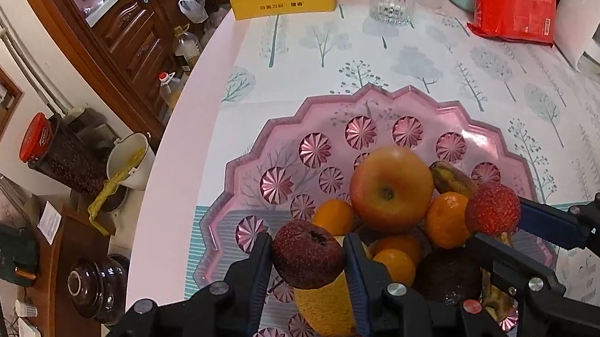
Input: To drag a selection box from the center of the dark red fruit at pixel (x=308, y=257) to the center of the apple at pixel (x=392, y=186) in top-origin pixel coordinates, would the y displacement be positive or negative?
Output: Negative.
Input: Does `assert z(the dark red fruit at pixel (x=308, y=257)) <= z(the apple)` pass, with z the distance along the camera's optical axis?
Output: Yes.
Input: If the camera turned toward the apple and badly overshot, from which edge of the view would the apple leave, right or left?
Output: Left.
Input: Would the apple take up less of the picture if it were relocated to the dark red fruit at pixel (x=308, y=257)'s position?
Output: No.
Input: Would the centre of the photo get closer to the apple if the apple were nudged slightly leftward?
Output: Yes.
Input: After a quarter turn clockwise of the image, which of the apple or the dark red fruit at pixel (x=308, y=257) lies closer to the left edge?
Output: The dark red fruit.
